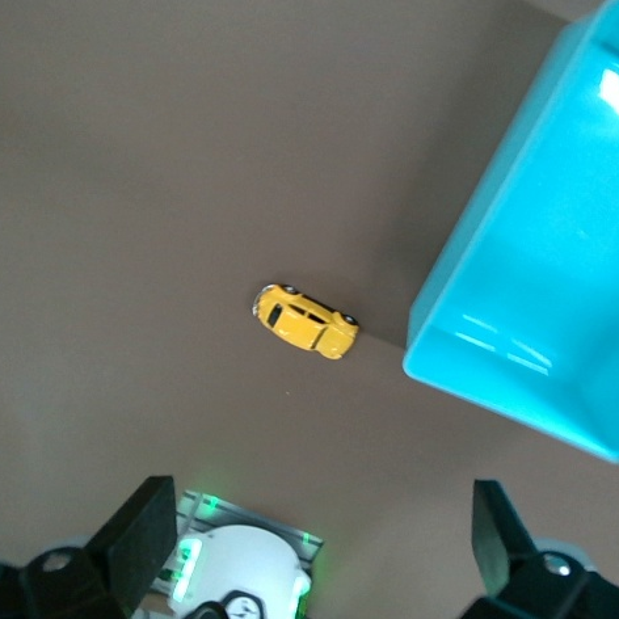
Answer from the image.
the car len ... 110 mm
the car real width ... 49 mm
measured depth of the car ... 505 mm
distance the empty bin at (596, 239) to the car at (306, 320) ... 296 mm
